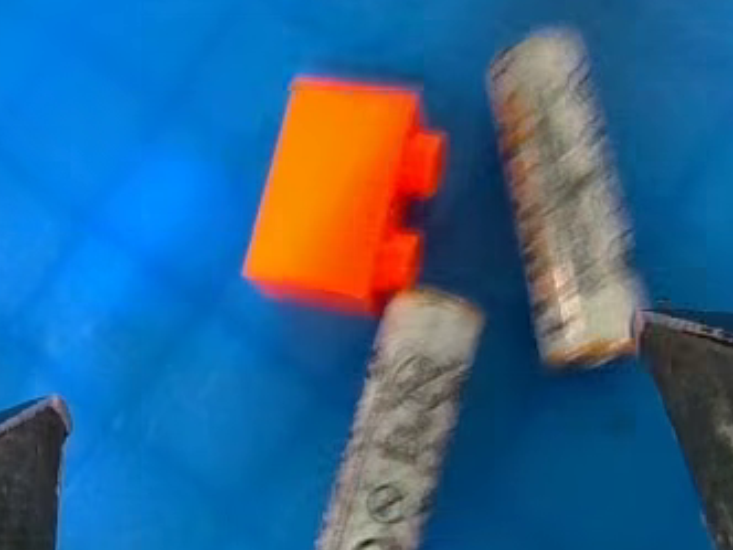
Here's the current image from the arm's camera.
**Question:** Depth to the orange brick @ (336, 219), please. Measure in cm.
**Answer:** 13.2 cm, roughly.

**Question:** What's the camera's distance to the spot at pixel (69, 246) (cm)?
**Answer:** That's 15.3 cm.

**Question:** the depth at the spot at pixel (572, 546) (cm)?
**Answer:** 12.9 cm, roughly.

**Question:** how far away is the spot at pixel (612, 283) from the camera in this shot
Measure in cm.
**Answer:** Estimated at 12.6 cm.

